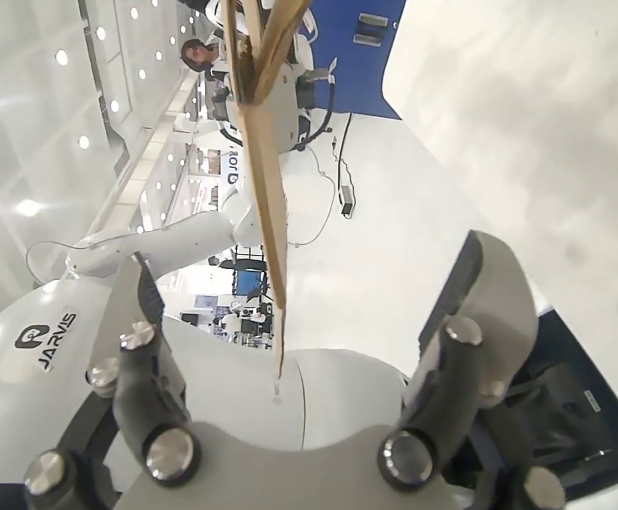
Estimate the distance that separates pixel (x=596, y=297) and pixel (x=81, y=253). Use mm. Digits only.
670

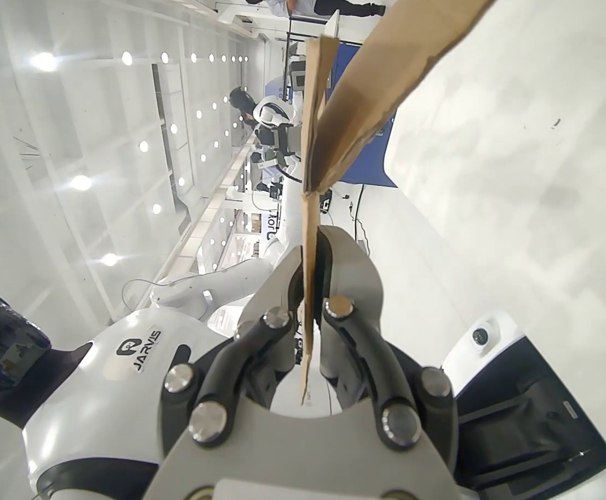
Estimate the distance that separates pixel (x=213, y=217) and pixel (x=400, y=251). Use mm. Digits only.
5031

